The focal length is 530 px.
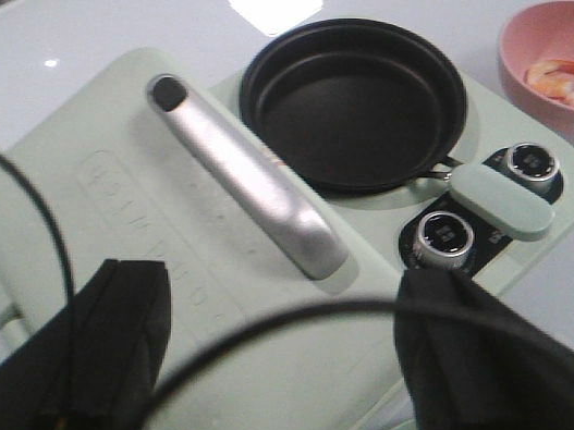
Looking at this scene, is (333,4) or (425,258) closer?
(425,258)

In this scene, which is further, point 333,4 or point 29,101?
point 333,4

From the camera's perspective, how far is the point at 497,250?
1.116 feet

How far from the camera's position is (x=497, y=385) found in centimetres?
8.2

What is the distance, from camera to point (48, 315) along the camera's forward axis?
295 millimetres

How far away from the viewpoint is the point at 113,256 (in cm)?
29.5

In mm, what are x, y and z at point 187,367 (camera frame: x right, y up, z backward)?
(-38, -58, -211)

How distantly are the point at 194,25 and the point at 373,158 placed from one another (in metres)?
0.285

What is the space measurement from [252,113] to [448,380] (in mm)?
326

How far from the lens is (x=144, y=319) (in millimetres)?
93

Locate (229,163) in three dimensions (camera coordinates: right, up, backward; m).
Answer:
(-0.028, 0.024, -0.254)

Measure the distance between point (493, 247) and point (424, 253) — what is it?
51 millimetres

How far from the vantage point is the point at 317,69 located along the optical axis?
0.434m

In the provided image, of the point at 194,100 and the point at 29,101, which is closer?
the point at 194,100

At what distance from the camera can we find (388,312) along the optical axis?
0.104 meters

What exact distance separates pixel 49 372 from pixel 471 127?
14.41 inches

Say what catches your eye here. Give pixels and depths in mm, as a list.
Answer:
- shrimp (561, 66): 477 mm
- pink bowl (515, 48): 461 mm

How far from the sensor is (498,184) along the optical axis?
323 mm
